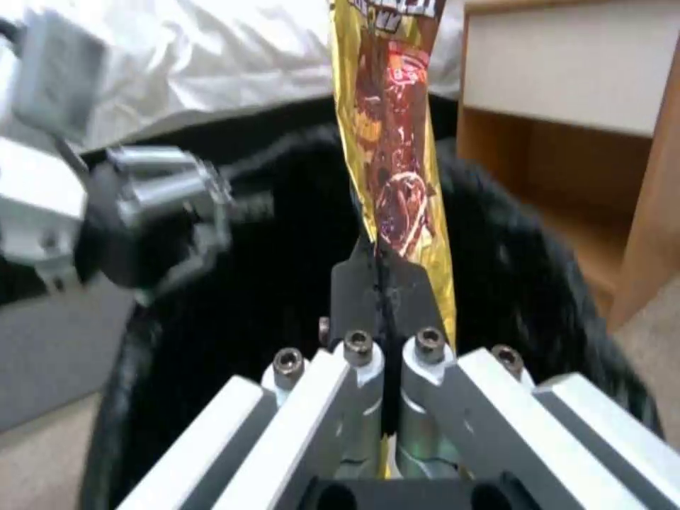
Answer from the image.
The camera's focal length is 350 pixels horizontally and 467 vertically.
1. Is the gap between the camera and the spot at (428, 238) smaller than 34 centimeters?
yes
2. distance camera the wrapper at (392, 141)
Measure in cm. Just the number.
14.7
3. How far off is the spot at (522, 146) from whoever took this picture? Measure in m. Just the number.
1.001
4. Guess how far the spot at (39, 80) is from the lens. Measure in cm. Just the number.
15.1
